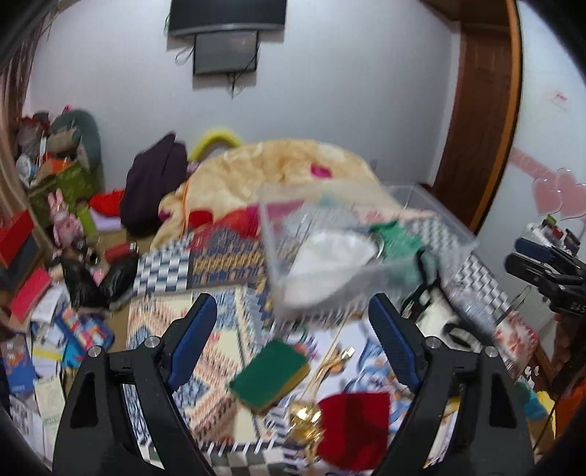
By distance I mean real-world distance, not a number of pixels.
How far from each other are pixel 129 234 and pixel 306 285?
83.8 centimetres

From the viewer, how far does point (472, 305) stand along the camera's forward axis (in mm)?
210

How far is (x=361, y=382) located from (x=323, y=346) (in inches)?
2.06

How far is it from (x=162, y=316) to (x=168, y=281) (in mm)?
55

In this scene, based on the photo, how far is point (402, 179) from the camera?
2.067 m

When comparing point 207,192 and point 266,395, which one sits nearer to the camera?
point 266,395

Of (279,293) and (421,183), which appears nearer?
(279,293)

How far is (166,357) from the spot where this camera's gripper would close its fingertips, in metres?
0.082

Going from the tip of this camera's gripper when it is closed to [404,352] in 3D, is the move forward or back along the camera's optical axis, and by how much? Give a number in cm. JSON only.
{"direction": "back", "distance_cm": 6.2}

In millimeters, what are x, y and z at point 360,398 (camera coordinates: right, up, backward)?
(53, -127, -138)

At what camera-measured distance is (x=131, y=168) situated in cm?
73.3

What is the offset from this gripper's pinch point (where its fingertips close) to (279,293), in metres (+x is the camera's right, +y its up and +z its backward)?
(-0.011, -0.011, -0.045)

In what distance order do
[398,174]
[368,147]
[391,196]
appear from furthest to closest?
[398,174] → [368,147] → [391,196]

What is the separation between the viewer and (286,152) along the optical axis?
79.0cm

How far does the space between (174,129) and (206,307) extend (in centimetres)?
156.2

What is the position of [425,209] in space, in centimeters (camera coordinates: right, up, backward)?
(19.4, 4.0, -29.1)

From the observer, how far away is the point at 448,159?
183.1 cm

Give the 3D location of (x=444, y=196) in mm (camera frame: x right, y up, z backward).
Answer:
(1592, 429, -1968)

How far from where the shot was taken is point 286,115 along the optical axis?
1415 millimetres

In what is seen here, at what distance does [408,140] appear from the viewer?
1.787 meters

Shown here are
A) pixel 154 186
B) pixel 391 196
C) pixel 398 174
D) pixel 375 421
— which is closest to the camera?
pixel 375 421

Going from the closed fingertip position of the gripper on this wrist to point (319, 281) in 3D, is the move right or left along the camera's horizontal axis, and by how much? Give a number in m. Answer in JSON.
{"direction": "right", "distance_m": 0.021}

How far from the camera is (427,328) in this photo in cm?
18.2

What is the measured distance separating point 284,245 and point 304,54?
4.937ft

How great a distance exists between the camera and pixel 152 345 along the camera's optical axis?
6.4cm

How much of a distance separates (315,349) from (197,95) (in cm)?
153.8

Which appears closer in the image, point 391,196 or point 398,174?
point 391,196
